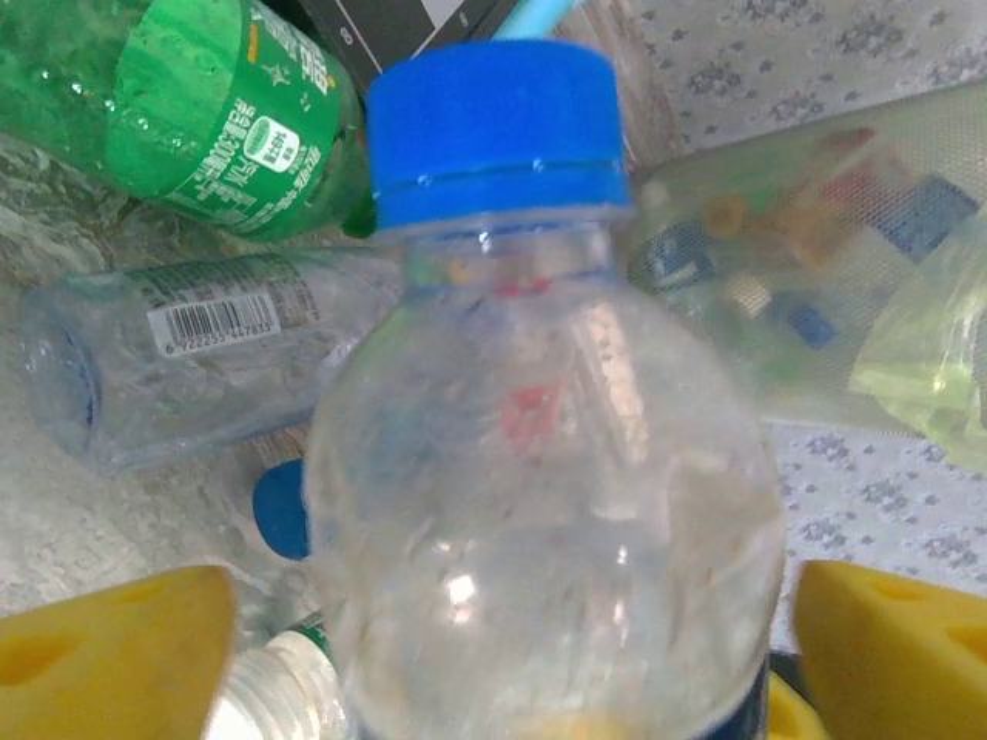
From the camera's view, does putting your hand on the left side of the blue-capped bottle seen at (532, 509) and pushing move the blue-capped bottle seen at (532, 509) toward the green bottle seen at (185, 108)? No.
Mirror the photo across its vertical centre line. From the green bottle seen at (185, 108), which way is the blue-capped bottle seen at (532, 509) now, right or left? Left.
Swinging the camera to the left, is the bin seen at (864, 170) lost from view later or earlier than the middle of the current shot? Earlier.
